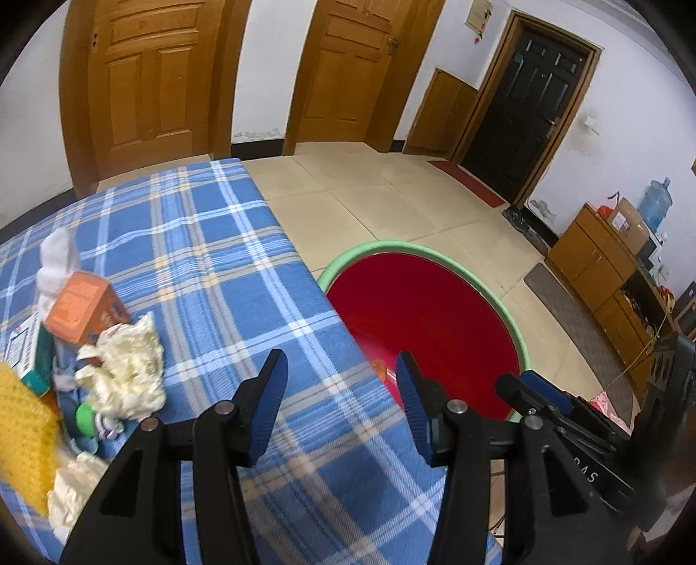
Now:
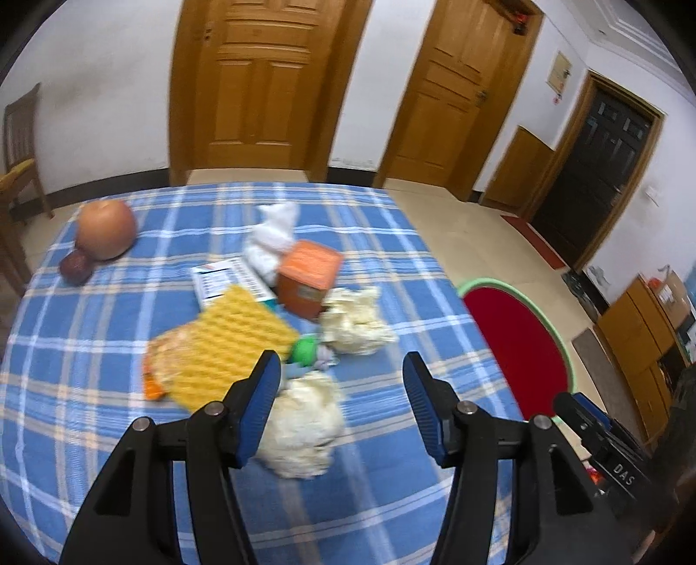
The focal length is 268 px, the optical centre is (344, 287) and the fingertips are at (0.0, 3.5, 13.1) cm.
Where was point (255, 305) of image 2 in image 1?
[13, 386]
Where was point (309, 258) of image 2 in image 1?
[73, 299]
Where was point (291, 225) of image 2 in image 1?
[68, 255]
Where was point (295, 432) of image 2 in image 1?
out of view
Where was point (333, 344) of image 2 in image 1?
[101, 411]
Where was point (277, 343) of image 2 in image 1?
[34, 429]
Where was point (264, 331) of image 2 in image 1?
[23, 416]
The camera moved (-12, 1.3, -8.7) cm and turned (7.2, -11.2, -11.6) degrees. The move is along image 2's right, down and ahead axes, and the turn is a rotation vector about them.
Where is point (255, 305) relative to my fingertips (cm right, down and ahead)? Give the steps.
In image 1: (13, 386)
Lens distortion: too large to triangulate
Estimated depth: about 15.8 cm
Right of the camera: about -5.5 cm
Down from the camera: about 1.1 cm
Offset = (right, down, depth) - fingertips = (-5.5, 1.1, 15.8) - (0.0, 3.5, 13.1) = (-5.5, -2.4, 2.7) cm
Would the fingertips close on that exact spot? no
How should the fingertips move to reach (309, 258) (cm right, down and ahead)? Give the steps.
In image 1: (73, 299)
Lens distortion: too large to triangulate
Estimated depth: about 22.0 cm
Right of the camera = (x - centre x) * depth / focal length = (309 - 344) * 22.0 / 268 = -2.9 cm
Down from the camera = (y - centre y) * depth / focal length = (258 - 287) * 22.0 / 268 = -2.4 cm
Offset = (right, down, depth) - fingertips = (-2.9, -2.4, 22.0) - (0.0, 3.5, 13.1) = (-2.9, -5.9, 8.9) cm
Would the fingertips close on that exact spot? no
